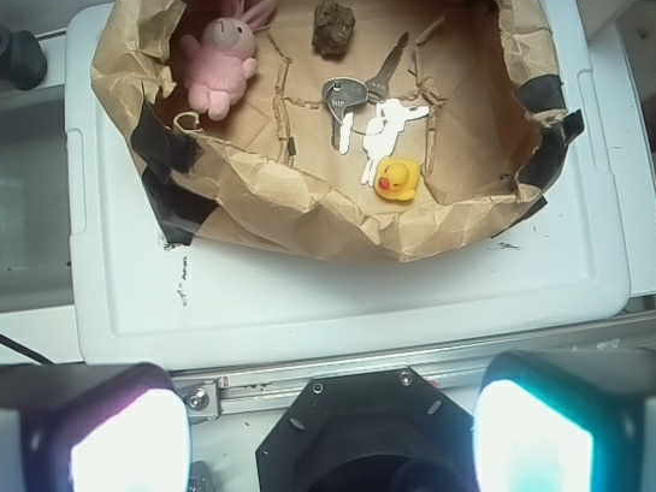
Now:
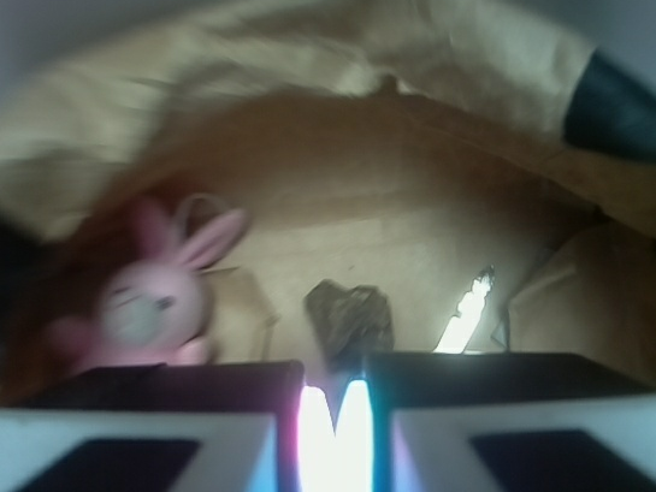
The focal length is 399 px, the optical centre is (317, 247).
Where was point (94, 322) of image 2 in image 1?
[203, 38]
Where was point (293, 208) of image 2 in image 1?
[301, 1]
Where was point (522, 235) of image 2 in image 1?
[425, 17]
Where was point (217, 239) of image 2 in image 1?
[261, 13]
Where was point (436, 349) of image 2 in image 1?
[377, 76]
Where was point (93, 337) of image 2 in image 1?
[202, 45]
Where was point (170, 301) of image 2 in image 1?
[241, 30]
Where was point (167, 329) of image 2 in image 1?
[240, 42]
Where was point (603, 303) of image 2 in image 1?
[468, 51]
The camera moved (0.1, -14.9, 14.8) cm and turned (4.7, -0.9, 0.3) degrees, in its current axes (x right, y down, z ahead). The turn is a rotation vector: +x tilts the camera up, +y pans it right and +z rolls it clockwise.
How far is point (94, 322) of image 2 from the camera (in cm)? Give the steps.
In image 1: (203, 38)
Lens distortion: small
Corrected for the turn = (203, 38) rotated by (-4.7, 0.9, -0.3) degrees = (213, 79)
Shift in y = 79 - 322 = -243 px
Pixels from centre = 79 - 247 = -168 px
Depth = (focal length * move down - pixels from centre * move ahead) / shift = (399 * (-14.9) - (-168) * 14.8) / (-243) = (-5945.1 - (-2486.4)) / (-243) = -3458.7 / (-243) = 14.2 cm
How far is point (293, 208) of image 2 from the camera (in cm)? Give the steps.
In image 1: (301, 1)
Lens distortion: too large to triangulate
Depth by eye ≈ 16.5 cm
